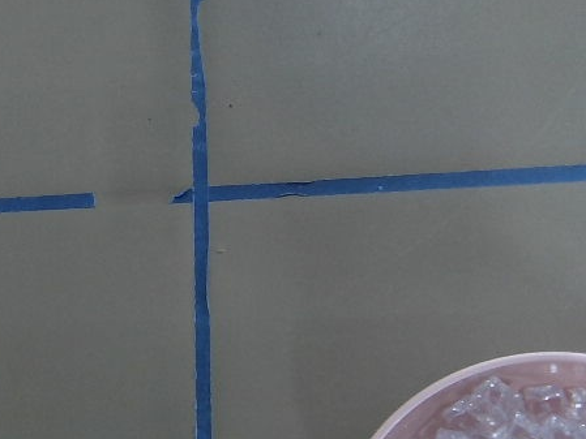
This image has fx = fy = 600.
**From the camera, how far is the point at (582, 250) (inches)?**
14.5in

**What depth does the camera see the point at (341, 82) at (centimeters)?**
39.0cm

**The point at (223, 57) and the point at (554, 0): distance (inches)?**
8.3in

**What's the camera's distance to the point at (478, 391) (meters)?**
0.321m

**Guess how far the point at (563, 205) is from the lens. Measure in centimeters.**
37.1cm

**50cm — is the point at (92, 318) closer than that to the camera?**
yes

